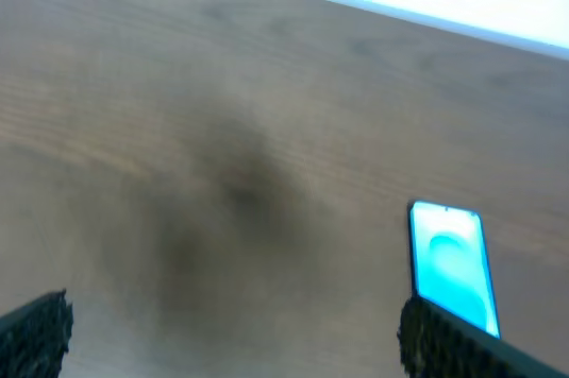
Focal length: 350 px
The left-right offset of the phone with respect to the end effector is 20.2 cm right.
The fingertips would come level with the phone after a forward move of 19.3 cm.
